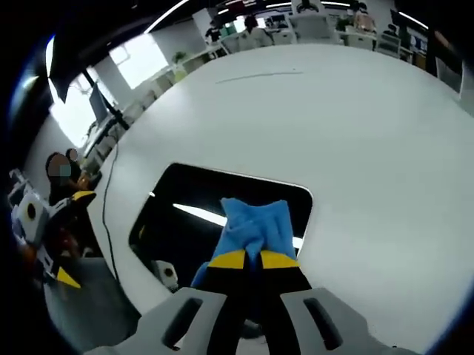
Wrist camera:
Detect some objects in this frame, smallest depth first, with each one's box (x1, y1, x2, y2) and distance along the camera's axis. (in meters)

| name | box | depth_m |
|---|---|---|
| black glass panel | [130, 163, 313, 287] | 0.178 |
| green potted plant | [172, 51, 187, 64] | 2.933 |
| office chair | [123, 100, 144, 125] | 3.228 |
| office chair | [153, 71, 174, 96] | 3.458 |
| office chair | [141, 89, 158, 111] | 3.585 |

